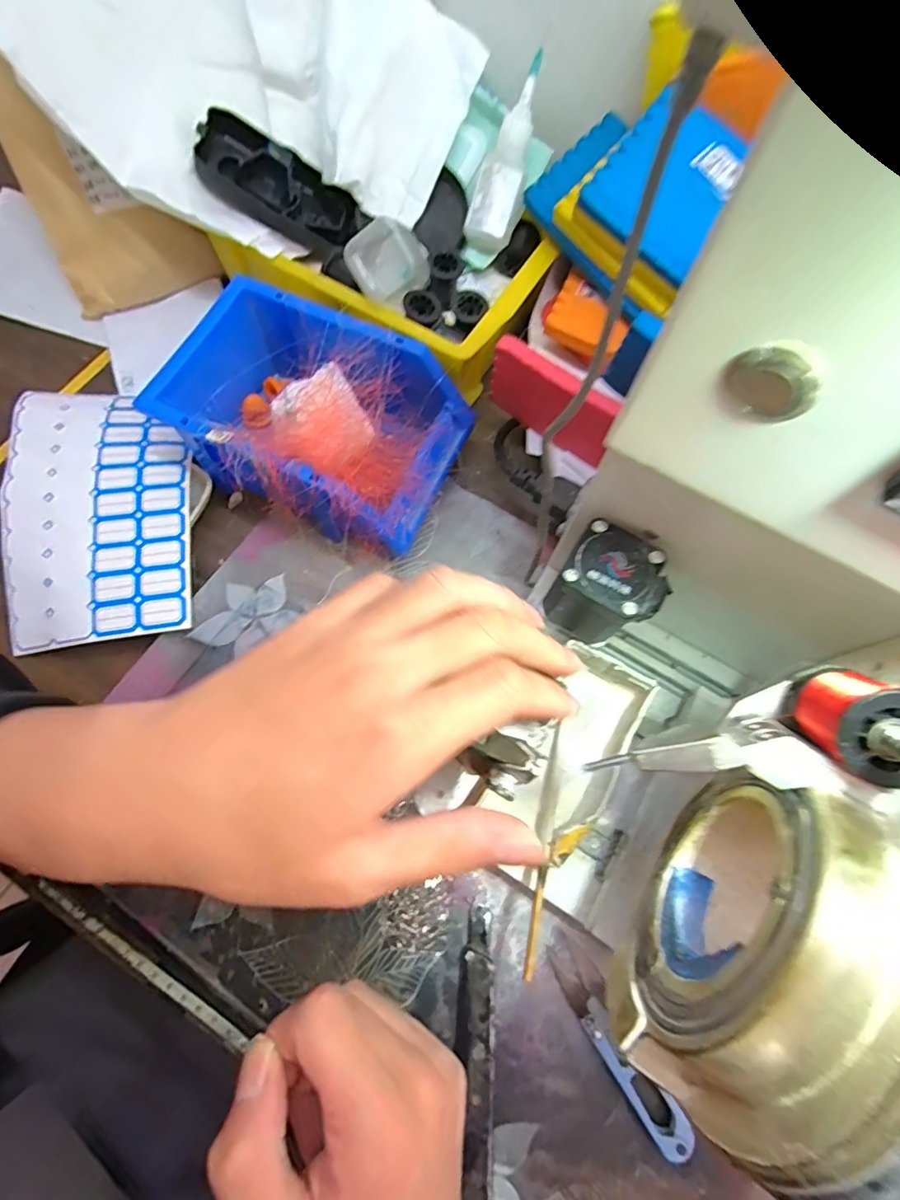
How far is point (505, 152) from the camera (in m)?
0.357
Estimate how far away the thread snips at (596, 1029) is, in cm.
26.6
